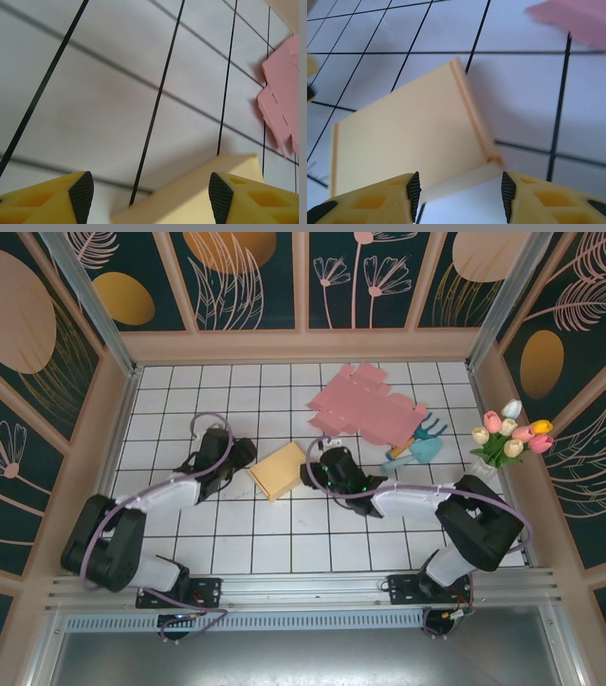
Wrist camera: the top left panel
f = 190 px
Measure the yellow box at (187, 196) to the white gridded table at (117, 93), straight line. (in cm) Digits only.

10.7

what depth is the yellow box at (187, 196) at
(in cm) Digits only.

15.0

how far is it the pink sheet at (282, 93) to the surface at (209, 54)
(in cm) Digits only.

19.6

